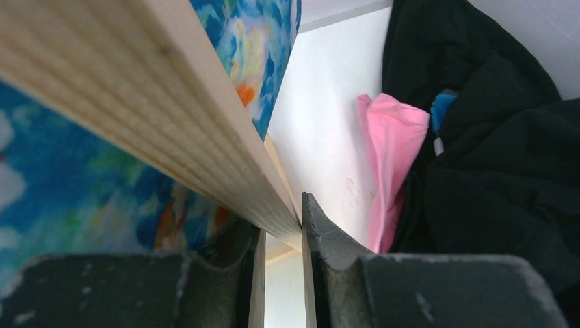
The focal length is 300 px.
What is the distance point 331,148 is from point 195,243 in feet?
0.920

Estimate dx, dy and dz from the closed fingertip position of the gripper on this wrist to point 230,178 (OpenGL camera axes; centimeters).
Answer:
(-1.3, 1.3, 7.4)

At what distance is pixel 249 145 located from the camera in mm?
71

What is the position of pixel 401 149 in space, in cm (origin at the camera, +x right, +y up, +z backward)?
(11.5, 1.6, -30.0)

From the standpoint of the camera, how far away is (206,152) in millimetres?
64

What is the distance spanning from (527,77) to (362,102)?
0.522 ft

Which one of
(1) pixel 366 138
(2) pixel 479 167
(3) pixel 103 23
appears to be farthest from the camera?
(1) pixel 366 138

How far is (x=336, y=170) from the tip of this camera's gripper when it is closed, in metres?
0.211

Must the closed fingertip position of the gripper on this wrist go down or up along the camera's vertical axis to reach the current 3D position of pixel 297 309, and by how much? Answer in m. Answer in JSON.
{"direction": "down", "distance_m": 0.136}

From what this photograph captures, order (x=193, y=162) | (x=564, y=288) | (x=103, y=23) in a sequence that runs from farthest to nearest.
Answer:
1. (x=564, y=288)
2. (x=193, y=162)
3. (x=103, y=23)

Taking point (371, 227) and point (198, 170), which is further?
point (371, 227)

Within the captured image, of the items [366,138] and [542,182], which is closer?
[542,182]

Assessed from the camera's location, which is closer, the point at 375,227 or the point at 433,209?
the point at 433,209

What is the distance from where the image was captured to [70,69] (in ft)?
0.132

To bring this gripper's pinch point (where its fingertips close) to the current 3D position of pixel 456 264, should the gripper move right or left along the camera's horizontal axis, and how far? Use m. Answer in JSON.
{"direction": "right", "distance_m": 0.021}

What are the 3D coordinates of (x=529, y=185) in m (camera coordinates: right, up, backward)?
(0.174, -0.015, -0.211)

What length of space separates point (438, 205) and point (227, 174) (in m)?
0.216

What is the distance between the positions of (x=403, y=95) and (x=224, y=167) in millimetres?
309

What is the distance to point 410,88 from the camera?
0.335m

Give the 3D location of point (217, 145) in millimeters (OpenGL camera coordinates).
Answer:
(-15, 4, -63)

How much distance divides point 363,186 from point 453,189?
118 mm

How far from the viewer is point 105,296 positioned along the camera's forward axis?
31 mm

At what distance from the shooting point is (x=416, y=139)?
0.285 m

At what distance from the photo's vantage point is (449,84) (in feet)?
1.050

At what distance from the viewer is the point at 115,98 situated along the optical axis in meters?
0.046

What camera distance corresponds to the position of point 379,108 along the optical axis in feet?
1.029

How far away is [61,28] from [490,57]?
34.6cm
